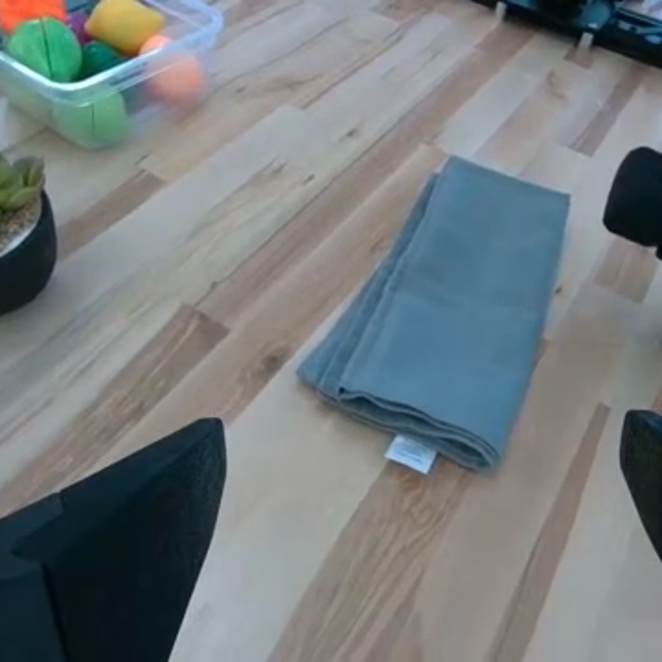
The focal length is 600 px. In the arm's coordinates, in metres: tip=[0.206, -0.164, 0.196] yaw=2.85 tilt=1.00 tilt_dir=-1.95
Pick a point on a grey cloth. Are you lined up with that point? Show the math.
Grey cloth: at (420, 365)
Where the gripper would land if lowered vertically: (326, 650)
Error right in the picture ≈ 0.048 m
Error up in the picture ≈ 0.151 m
Picture right, in the arm's axes = (cos(yaw), sin(yaw)) = (cos(2.85), sin(2.85)) = (-0.958, 0.287)
Picture up, in the arm's axes = (-sin(yaw), cos(yaw)) = (-0.287, -0.958)
Move = error right · picture right + error up · picture up = 0.048 · (-0.958, 0.287) + 0.151 · (-0.287, -0.958) = (-0.089, -0.131) m
Target = tip + move = (0.206, -0.164) + (-0.089, -0.131) = (0.117, -0.295) m
Distance to move = √((-0.089)² + (-0.131)²) = 0.158 m
Lined up (within 0.02 m)? 0.158 ≥ 0.02, so no
